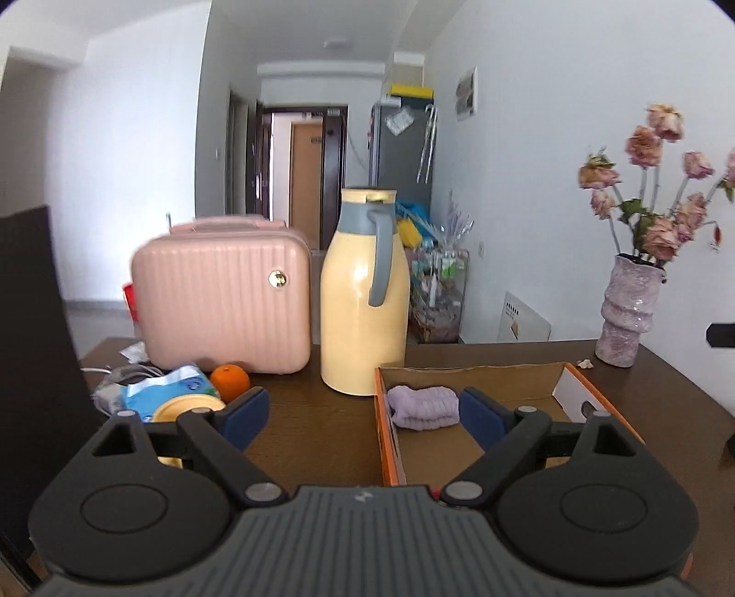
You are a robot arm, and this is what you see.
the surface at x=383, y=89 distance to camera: 3.741 m
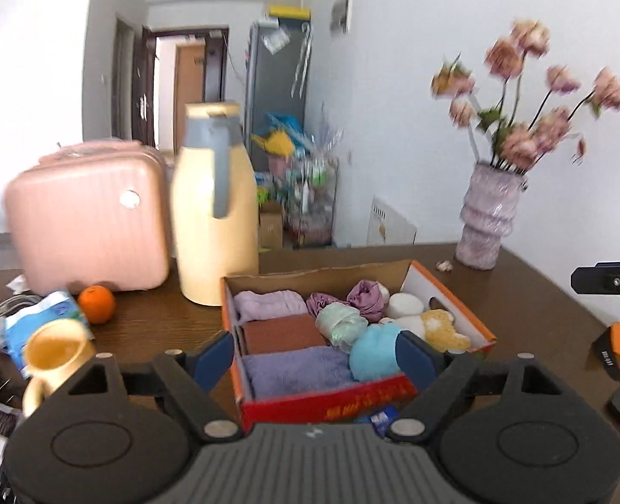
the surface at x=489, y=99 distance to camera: 0.839 m
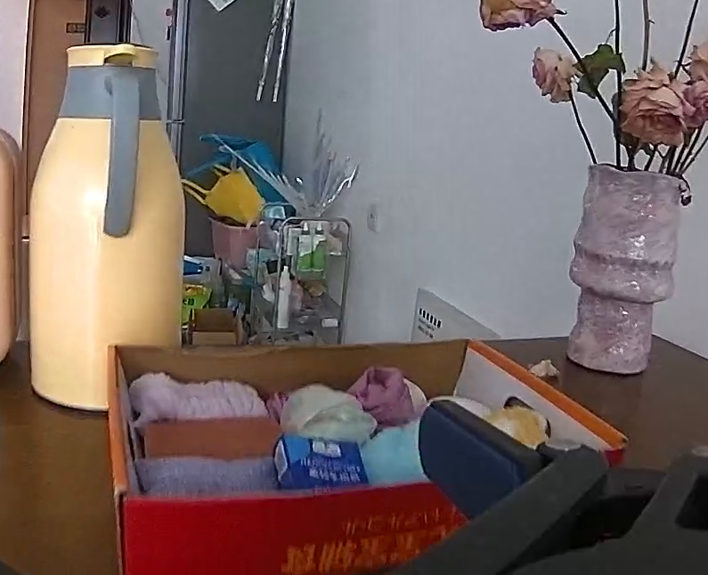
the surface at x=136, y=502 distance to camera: 0.301 m
